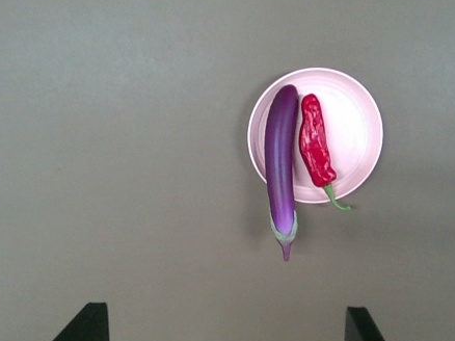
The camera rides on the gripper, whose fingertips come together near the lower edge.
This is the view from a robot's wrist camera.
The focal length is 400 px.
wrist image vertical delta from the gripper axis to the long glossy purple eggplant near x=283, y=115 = Up: 11 cm.
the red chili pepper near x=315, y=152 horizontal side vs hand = Right.
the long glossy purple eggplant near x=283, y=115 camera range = 56 cm.
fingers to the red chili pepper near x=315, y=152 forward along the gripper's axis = 42 cm.
